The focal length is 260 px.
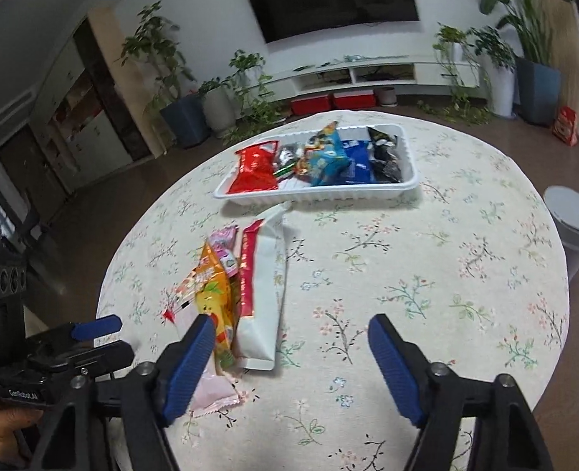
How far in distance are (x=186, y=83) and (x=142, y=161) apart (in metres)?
1.21

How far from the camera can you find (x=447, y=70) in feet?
4.12

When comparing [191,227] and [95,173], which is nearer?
[191,227]

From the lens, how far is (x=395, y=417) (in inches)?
4.73

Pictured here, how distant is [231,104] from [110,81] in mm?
1574

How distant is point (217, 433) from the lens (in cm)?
13.6

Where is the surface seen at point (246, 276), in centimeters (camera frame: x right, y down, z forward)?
(-3.5, 3.3, 20.4)

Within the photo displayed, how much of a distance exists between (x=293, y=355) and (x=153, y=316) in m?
0.18

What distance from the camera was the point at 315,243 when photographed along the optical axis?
257mm

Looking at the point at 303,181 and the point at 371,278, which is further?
the point at 303,181

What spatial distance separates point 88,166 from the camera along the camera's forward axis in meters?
2.98

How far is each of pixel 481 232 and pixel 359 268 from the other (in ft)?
0.43

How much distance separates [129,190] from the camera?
7.167 feet

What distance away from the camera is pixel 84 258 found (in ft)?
5.26

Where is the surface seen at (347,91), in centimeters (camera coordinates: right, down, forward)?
(46.3, -117.4, 181.0)

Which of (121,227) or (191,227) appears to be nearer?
(191,227)

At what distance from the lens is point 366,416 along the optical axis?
0.13m
